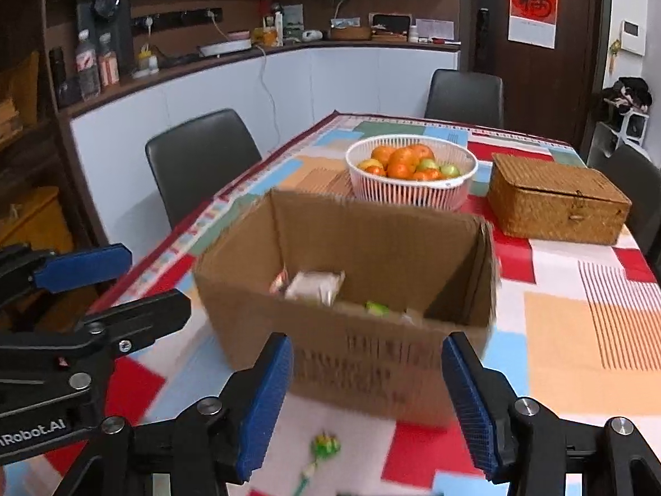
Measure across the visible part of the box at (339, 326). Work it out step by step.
True span ≈ 19.4 cm
Opposite edges: (328, 401), (358, 200)
Span in pixels = √((358 - 328)² + (401 - 200)²) = 203 px
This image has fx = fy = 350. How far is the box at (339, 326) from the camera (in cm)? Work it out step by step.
Distance from the camera = focal length × true span / span in pixels = 350 × 19.4 / 203 = 33.4 cm
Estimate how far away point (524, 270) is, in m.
0.474
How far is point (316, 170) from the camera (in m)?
0.762
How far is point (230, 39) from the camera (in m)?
1.459
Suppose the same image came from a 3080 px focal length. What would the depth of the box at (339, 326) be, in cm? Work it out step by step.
Distance from the camera = focal length × true span / span in pixels = 3080 × 19.4 / 203 = 294.3 cm
